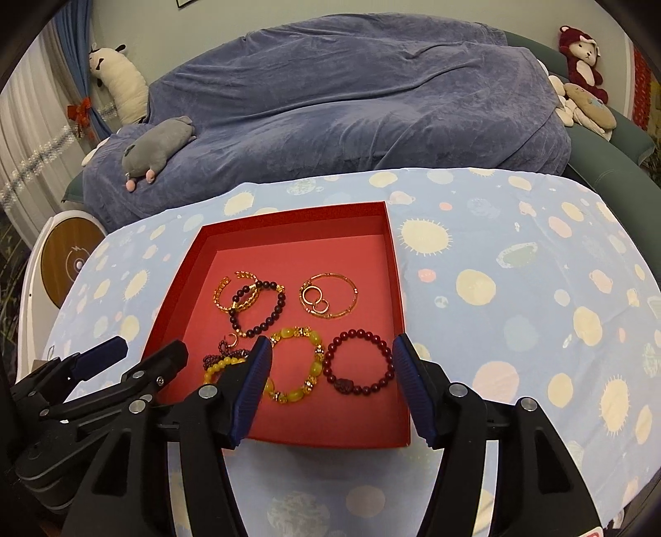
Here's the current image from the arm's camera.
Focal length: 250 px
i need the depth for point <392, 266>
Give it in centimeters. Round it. 24 centimeters
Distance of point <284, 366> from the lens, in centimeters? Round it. 23 centimeters
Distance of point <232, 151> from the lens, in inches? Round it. 32 inches
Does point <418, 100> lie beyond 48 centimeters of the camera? Yes
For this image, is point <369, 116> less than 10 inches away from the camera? No
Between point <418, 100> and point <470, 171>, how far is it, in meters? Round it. 0.72 meters
